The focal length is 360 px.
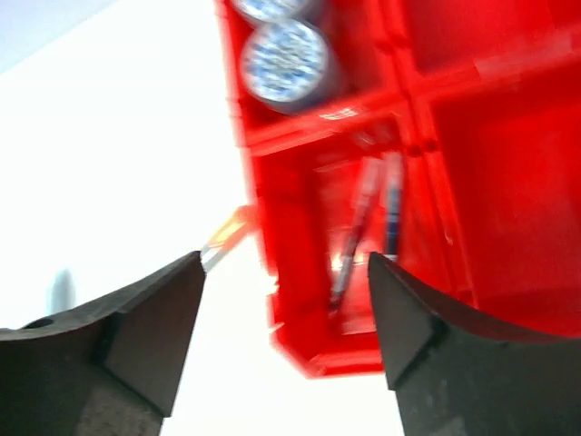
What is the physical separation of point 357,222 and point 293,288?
0.079 metres

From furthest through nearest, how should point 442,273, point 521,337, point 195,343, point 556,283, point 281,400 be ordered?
point 195,343 → point 281,400 → point 556,283 → point 442,273 → point 521,337

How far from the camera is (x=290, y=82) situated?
251mm

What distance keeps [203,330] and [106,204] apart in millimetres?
190

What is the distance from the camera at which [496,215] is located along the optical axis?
261mm

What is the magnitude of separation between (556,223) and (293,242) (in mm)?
187

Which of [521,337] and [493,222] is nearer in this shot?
[521,337]

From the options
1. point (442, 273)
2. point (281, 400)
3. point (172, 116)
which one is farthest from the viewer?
point (172, 116)

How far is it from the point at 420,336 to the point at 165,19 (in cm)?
43.5

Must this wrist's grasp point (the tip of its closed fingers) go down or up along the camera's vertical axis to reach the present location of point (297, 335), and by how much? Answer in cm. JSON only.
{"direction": "down", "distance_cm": 6.6}

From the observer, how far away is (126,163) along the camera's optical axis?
1.321ft

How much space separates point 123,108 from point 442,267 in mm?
384

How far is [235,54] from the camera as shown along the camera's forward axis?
0.270 m

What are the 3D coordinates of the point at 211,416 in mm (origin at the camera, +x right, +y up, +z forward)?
(-84, -194, 340)

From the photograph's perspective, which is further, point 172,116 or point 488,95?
point 172,116

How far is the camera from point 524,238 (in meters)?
0.254

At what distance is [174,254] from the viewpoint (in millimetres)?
369

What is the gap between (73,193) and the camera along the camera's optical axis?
0.433 m

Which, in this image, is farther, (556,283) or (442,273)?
(556,283)

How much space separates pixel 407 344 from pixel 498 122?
231 mm

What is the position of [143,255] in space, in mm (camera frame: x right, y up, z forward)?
(-168, -44, 385)

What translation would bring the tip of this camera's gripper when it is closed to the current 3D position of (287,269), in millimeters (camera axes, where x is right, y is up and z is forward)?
(-2, -20, 108)

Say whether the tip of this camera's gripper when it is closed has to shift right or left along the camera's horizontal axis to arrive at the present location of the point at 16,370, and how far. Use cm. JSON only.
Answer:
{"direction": "left", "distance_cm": 3.6}

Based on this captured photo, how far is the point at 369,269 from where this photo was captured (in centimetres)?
14.7

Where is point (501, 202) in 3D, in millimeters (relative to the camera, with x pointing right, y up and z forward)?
(150, 10, 261)

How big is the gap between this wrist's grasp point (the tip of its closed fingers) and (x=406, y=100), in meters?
0.130

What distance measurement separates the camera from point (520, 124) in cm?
25.8
